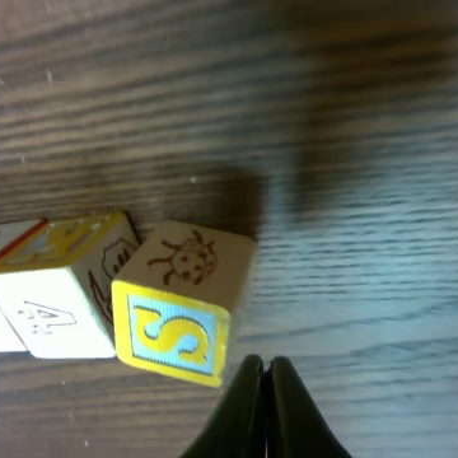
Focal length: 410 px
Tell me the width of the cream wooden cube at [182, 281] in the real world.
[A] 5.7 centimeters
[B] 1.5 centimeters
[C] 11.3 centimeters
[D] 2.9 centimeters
[D] 2.9 centimeters
